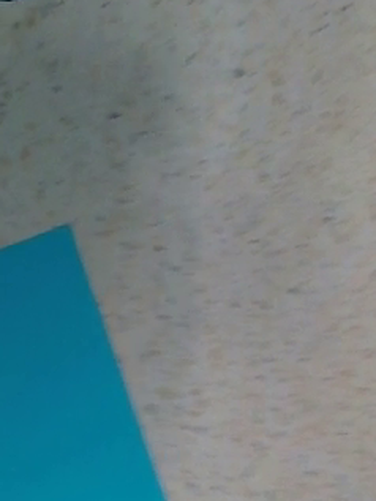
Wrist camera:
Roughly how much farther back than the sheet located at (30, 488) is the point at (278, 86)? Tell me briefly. I'd say 4.1 cm.
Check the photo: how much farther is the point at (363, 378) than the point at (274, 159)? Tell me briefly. Depth difference is 4.4 cm.
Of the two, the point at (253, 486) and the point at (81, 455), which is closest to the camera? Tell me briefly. That's the point at (81, 455).
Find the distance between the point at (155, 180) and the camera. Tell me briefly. 23.0 cm from the camera.
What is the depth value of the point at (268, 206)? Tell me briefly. About 25.8 cm from the camera.
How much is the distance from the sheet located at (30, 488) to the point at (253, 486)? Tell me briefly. Best guess: 10.2 cm.
